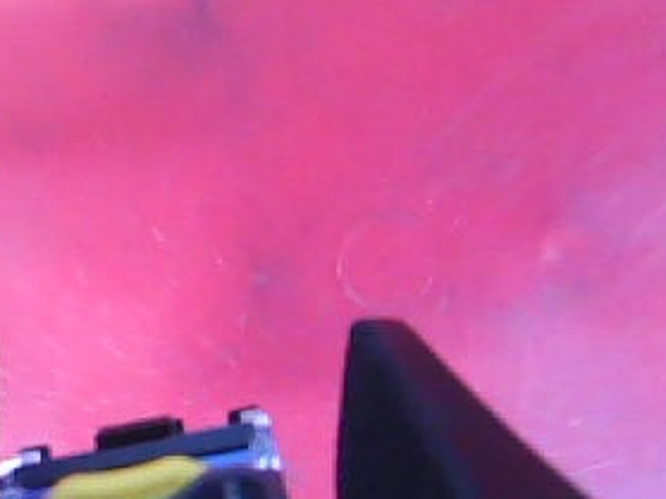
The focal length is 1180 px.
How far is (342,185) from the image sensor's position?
20.5cm

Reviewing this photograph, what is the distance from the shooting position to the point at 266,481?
0.103 m

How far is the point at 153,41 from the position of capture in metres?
0.199

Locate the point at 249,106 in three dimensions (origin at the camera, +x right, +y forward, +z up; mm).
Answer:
(-14, 202, 24)

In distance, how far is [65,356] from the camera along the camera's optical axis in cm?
19.8

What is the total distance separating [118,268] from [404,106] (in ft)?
0.186

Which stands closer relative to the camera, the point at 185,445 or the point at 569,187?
the point at 185,445

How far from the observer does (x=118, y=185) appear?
0.198 meters

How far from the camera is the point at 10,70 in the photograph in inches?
7.69

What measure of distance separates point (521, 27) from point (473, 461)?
0.128 metres

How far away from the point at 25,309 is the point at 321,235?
0.052 metres

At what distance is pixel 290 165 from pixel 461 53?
36 mm

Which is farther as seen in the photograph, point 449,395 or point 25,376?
point 25,376

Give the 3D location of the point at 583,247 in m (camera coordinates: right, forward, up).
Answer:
(0.042, 0.211, 0.001)

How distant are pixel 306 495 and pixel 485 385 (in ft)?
0.116

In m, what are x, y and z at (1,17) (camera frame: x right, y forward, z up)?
(-0.056, 0.195, 0.039)

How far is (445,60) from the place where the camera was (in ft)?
0.679

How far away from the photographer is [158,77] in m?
0.199

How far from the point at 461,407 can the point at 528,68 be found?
0.116 meters

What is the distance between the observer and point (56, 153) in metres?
0.197

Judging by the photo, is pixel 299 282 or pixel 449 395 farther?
pixel 299 282
